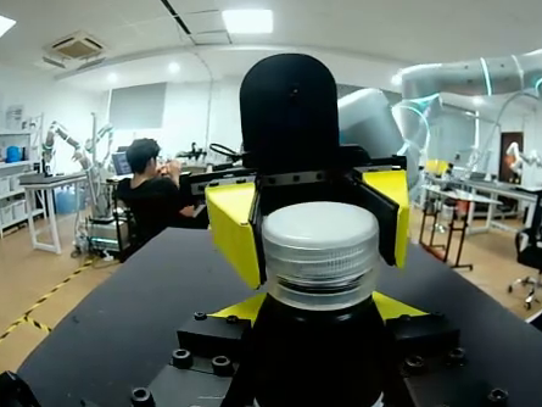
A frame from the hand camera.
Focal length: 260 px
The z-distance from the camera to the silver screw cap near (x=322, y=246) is 0.06 meters.
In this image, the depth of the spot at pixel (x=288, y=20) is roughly 2.26 meters.
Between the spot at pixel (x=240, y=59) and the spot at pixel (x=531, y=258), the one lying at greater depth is the spot at pixel (x=240, y=59).
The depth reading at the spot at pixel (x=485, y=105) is 3.39 meters.
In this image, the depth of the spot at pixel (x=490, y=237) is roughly 2.92 meters.
